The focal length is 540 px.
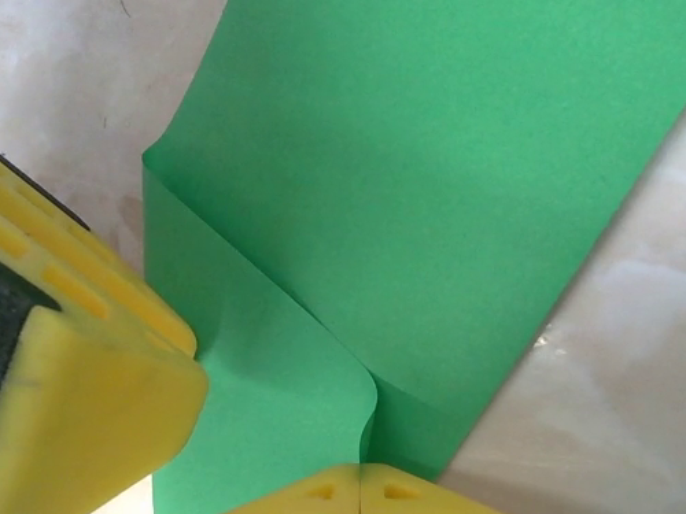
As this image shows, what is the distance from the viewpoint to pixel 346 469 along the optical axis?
0.279ft

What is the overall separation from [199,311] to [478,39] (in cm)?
7.4

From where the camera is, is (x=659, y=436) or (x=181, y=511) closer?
(x=659, y=436)

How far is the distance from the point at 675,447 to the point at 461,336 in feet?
0.112

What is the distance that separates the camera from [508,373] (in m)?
0.084

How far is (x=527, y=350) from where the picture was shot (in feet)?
0.275

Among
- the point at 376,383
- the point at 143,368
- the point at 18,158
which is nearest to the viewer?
the point at 143,368

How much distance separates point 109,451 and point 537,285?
66mm

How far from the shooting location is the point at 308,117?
0.348ft

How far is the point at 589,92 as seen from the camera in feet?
0.270

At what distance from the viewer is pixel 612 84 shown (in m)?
0.081

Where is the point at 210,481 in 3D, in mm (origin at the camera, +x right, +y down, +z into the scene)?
(-27, 46, 107)

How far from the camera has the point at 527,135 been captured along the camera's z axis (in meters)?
0.086

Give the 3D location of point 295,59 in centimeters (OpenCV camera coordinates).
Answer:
(-0.9, -3.9, 11.0)

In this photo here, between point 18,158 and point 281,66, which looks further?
point 18,158

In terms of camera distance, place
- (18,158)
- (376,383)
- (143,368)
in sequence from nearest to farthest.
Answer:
(143,368)
(376,383)
(18,158)

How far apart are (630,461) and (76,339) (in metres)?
0.075

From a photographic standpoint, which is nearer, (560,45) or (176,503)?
(560,45)

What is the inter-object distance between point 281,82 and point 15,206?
5.4 centimetres

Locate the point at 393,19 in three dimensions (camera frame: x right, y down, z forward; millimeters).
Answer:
(9, -43, 100)

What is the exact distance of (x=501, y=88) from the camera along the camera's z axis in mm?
89

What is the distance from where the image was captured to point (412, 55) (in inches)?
3.82

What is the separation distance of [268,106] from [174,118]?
2.8cm
